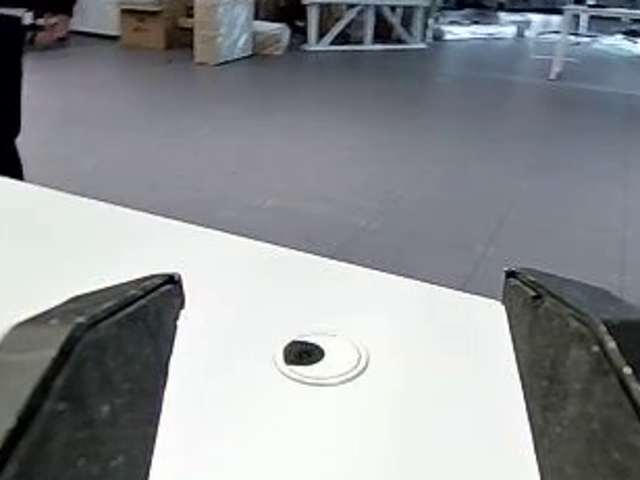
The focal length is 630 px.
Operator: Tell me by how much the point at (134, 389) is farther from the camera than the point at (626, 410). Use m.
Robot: 0.020 m
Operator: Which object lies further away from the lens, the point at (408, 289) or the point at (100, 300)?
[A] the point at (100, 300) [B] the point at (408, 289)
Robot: [B] the point at (408, 289)
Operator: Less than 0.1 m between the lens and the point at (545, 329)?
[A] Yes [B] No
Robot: [A] Yes
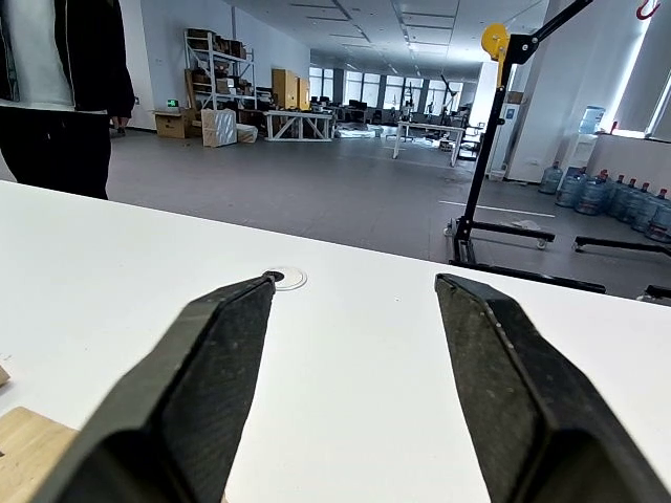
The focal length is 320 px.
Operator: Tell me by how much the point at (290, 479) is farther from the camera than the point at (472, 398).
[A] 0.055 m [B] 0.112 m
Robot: [B] 0.112 m
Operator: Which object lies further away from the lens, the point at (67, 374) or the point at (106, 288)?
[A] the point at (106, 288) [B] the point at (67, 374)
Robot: [A] the point at (106, 288)
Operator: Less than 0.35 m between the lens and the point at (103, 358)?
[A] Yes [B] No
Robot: [A] Yes
